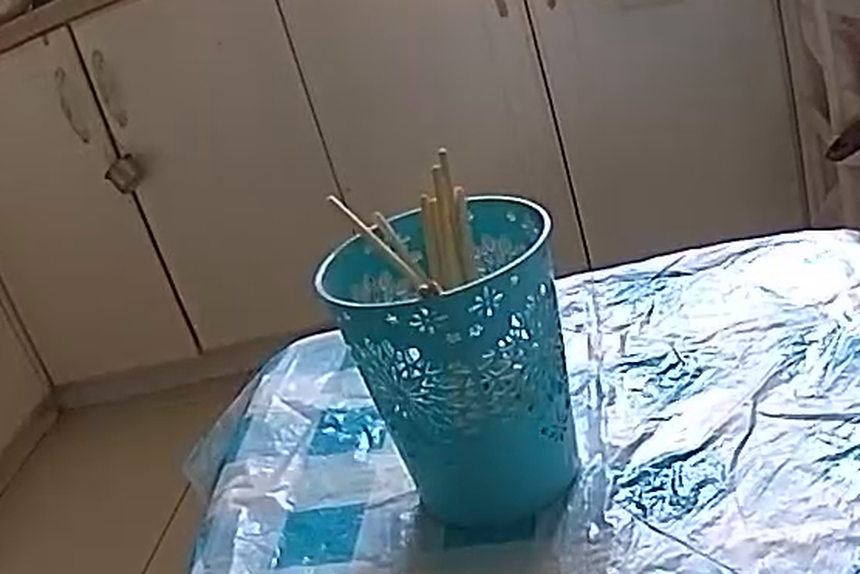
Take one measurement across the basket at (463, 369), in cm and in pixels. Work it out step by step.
True size ≈ 10.8 cm
Edges: (373, 401), (562, 338)
Size in the image = √((562 - 373)² + (401 - 338)²) = 199 px
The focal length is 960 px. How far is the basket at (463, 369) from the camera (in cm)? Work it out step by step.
Distance = focal length × true size / size in the image = 960 × 10.8 / 199 = 52.1 cm
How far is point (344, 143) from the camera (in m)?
1.47
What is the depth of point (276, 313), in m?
1.67
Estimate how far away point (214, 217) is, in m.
1.56
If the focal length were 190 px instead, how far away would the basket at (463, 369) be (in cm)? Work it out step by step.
Distance = focal length × true size / size in the image = 190 × 10.8 / 199 = 10.3 cm
